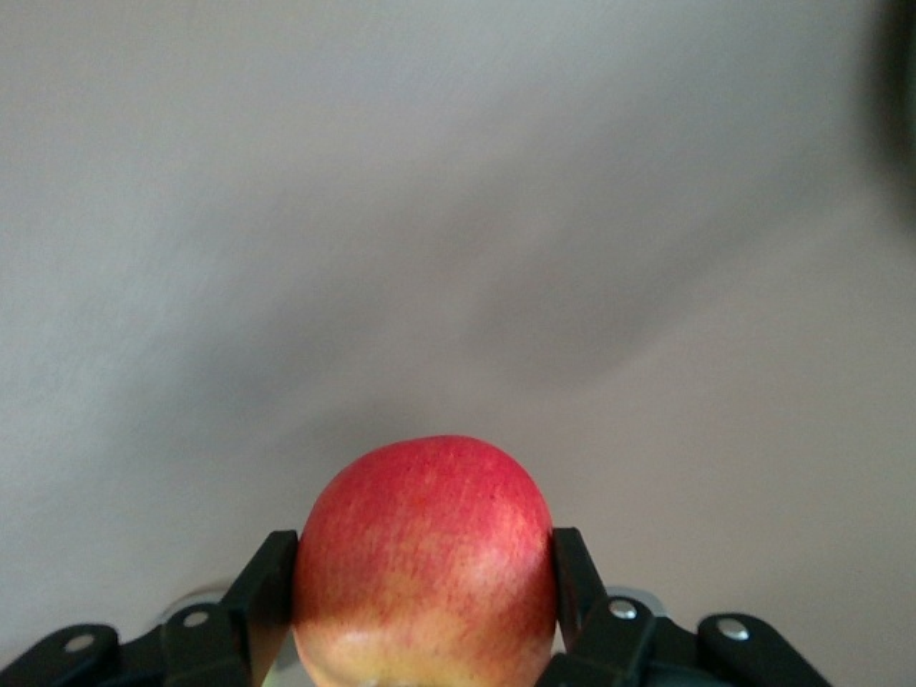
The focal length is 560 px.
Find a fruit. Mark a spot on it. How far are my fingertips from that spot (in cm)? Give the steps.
Where the fingertips would meet: pixel (425, 547), depth ≈ 16.4 cm
Fruit: pixel (424, 586), depth ≈ 12.1 cm
Ahead = object depth − fingertip depth = 12.1 − 16.4 = -4.3 cm
Right of the fingertips ≈ 0.3 cm
Down from the fingertips ≈ -0.7 cm
Straight-line distance = √(ahead² + right² + down²) = √((-4.3)² + 0.3² + (-0.7)²) = 4.4 cm
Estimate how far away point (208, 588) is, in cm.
31.3
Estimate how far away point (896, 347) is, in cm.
28.6
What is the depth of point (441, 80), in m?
0.221
